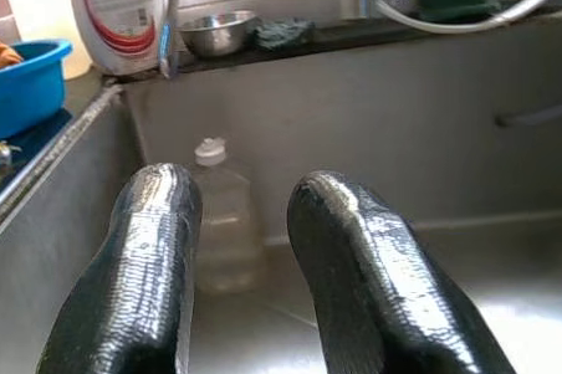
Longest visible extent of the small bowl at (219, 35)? Somewhere around 2.9 inches.
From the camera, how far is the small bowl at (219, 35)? I'd say 19.7 inches.
